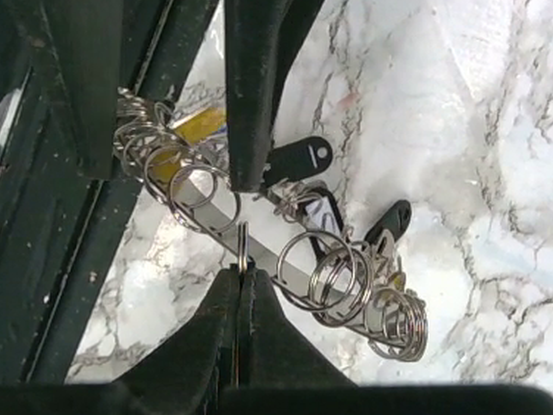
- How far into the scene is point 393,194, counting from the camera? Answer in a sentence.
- It's about 0.332 m away.
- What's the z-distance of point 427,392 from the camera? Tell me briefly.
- Estimated at 0.034 m.
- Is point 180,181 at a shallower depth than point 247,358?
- no
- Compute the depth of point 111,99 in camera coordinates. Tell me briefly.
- Around 0.137 m.
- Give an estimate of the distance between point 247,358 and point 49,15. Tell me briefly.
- Somewhere around 0.072 m.
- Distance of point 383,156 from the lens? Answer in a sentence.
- The depth is 0.329 m.
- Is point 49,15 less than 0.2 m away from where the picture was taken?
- yes
